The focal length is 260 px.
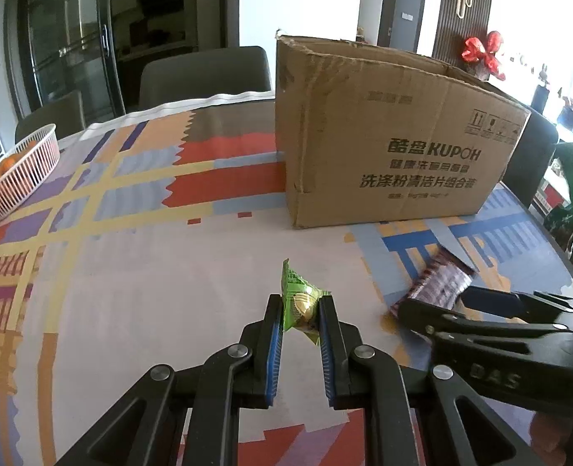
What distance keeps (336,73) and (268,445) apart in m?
0.221

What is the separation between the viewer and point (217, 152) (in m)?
0.330

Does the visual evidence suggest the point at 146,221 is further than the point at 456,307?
Yes

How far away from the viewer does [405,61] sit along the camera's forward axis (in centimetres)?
23.4

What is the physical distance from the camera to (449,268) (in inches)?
7.56

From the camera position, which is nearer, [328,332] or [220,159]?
[328,332]

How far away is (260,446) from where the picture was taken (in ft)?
0.366

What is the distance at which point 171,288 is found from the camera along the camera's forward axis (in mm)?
186

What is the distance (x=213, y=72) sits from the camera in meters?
0.575

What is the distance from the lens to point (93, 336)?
15.0 centimetres

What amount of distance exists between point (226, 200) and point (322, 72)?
0.166m

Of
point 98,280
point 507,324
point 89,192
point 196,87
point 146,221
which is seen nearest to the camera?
point 507,324

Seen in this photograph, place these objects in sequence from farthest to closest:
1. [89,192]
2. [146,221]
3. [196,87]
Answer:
[196,87] → [89,192] → [146,221]

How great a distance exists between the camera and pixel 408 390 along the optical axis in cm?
5.8

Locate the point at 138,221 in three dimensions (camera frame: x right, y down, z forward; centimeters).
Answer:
(-15.5, -1.3, 23.7)

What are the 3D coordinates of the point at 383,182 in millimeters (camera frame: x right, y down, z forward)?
(79, -41, 196)

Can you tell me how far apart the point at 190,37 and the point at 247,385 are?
5.444 feet

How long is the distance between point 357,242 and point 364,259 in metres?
0.019

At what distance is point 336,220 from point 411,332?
114mm

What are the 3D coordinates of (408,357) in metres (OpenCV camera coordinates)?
(0.083, 0.086, 0.148)

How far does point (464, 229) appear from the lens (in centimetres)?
23.4

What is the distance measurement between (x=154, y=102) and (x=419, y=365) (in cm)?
76.5

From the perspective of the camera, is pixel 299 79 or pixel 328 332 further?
pixel 299 79
